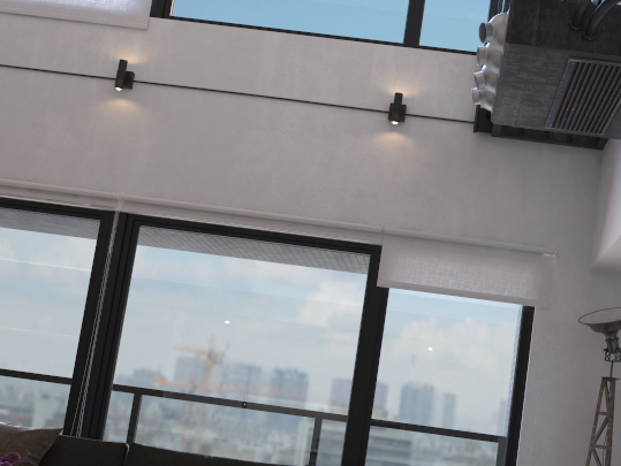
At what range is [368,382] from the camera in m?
6.03

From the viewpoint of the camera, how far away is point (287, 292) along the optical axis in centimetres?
624

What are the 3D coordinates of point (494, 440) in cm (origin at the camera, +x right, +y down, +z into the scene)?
(109, 122, 591)

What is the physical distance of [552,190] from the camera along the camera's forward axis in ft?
20.0

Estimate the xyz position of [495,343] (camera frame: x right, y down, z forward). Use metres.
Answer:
(1.11, 0.66, 6.03)

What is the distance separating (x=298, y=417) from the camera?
6073mm

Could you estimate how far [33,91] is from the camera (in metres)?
6.60

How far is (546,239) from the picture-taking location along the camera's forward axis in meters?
6.04

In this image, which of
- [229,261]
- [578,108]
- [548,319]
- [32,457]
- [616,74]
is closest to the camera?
[616,74]

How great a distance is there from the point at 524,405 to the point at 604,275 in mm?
913

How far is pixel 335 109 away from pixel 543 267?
1.60 m

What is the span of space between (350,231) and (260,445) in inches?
54.7

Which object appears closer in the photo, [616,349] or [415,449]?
[616,349]

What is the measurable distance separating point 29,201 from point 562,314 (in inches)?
131

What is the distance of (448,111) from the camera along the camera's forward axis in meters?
6.27

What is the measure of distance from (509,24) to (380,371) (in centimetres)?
267

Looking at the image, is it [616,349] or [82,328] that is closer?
[616,349]

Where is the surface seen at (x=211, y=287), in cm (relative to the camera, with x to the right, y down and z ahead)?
(-60, 33, 630)

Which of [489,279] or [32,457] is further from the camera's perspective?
[489,279]

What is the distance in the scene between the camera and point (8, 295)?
6.43 m

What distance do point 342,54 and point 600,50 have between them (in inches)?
106

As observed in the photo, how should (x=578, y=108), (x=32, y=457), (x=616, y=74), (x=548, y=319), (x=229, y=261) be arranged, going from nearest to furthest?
(x=616, y=74) → (x=578, y=108) → (x=32, y=457) → (x=548, y=319) → (x=229, y=261)

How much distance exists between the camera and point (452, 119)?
626 centimetres
